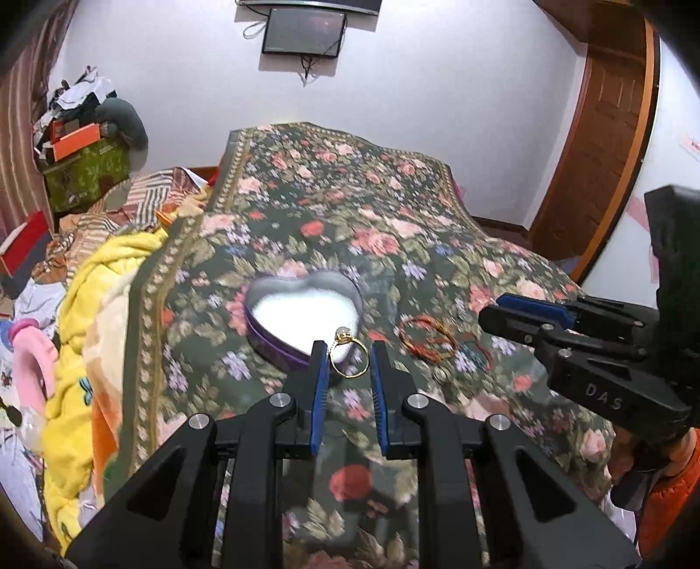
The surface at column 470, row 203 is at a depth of 1.87m.
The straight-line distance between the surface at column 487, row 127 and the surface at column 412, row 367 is 1.89m.
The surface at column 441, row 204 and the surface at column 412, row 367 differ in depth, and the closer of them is the surface at column 412, row 367.
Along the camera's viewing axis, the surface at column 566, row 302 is 0.14m out.
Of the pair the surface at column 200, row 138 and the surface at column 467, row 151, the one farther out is the surface at column 467, row 151.
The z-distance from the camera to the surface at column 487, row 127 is 1.44m.
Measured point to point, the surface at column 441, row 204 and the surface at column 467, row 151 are 1.14m apart.
